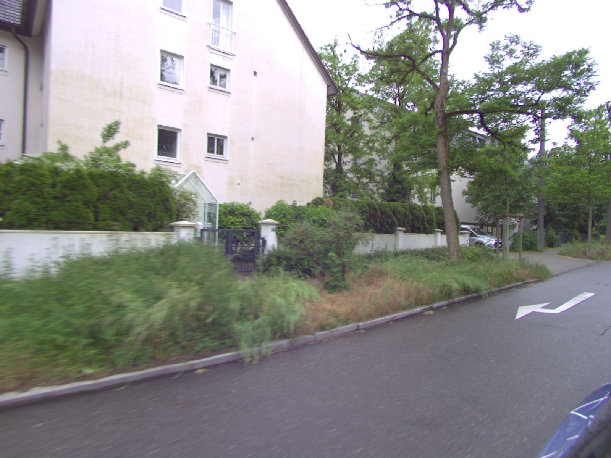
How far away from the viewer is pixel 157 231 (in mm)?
8486

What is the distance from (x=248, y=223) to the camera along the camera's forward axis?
13458 millimetres

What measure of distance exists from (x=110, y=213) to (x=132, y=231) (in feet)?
1.96

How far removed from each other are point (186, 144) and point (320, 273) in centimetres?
927

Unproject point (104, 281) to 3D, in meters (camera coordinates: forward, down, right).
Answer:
(4.12, 0.57, -2.27)

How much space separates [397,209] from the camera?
55.0 ft

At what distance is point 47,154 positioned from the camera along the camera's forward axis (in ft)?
28.4

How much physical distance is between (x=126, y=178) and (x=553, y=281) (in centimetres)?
1248

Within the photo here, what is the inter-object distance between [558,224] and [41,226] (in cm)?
4561

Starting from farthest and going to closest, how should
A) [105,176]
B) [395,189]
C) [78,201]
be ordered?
1. [395,189]
2. [105,176]
3. [78,201]

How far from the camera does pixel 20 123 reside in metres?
13.7

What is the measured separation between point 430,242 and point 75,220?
51.5 ft

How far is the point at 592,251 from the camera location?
2425 centimetres

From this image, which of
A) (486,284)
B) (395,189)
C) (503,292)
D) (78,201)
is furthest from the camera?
(395,189)

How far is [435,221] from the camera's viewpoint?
1909cm

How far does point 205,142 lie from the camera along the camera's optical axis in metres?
17.3

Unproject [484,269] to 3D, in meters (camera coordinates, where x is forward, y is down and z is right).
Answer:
(9.92, 0.98, 4.47)

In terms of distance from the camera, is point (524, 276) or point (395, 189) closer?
point (524, 276)

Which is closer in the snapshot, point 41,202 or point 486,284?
point 41,202

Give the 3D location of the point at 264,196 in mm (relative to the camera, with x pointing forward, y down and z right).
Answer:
(16425, -1358, -1816)

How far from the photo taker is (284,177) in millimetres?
17076

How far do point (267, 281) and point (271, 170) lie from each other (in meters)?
10.3

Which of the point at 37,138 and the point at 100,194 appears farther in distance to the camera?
the point at 37,138
